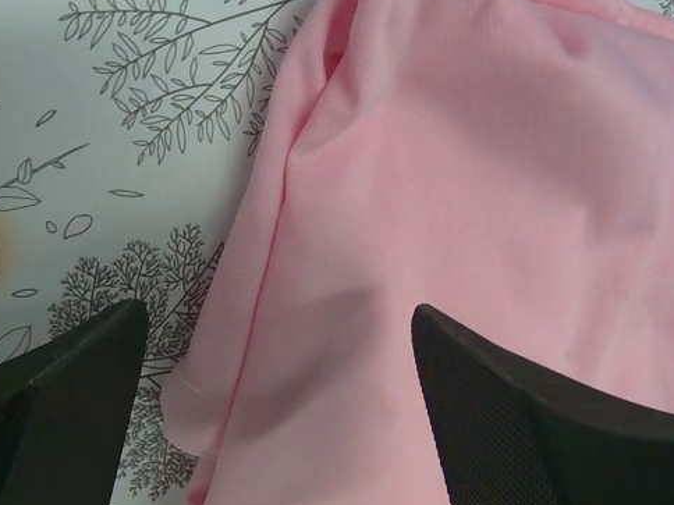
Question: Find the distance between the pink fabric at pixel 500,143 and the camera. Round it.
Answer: around 16 cm

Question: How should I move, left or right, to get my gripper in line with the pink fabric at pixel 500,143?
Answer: right

